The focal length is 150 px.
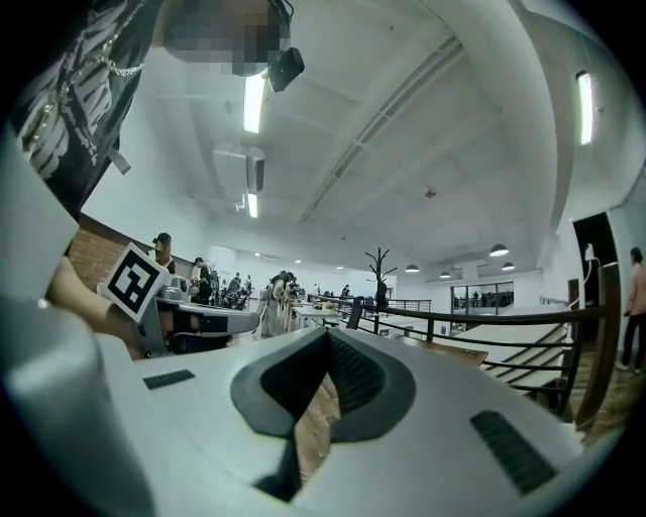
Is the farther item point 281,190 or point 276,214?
point 276,214

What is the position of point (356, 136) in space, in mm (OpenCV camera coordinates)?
(457, -1797, 2011)

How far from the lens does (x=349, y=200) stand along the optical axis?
410.4 cm

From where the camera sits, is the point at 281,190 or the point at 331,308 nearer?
the point at 331,308

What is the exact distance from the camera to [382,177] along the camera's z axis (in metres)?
3.078

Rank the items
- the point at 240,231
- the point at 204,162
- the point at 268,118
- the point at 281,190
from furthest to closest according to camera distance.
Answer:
1. the point at 240,231
2. the point at 281,190
3. the point at 204,162
4. the point at 268,118

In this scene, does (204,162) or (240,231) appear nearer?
(204,162)

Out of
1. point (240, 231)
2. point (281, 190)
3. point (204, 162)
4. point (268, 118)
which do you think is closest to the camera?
point (268, 118)

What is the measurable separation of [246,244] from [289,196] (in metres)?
2.319

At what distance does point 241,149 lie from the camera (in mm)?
1818

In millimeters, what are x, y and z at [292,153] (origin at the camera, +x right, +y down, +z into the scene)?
(-657, -1836, 2514)

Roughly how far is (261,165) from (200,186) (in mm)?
2411

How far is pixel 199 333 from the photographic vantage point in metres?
0.133

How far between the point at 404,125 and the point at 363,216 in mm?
3085

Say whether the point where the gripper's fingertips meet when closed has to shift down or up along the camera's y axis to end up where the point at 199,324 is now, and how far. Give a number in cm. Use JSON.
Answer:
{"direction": "down", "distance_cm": 3.1}

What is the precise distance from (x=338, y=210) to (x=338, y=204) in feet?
1.102

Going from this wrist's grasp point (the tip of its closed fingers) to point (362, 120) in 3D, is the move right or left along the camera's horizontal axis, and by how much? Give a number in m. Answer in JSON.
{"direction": "right", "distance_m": 0.512}

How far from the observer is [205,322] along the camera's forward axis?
0.460 feet

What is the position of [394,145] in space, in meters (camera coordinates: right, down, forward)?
(1.181, -1.885, 2.244)

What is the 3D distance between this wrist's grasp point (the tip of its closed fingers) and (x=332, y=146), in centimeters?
287.6

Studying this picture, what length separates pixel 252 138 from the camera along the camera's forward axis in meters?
2.071

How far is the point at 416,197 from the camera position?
11.408ft

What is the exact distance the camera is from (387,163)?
8.760 ft

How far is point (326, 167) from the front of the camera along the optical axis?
9.057 ft

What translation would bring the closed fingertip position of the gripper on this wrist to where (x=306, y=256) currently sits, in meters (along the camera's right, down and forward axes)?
(-0.748, 0.115, 5.299)

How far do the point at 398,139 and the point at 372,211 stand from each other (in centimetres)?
242.7

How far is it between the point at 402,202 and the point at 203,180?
5.062 m
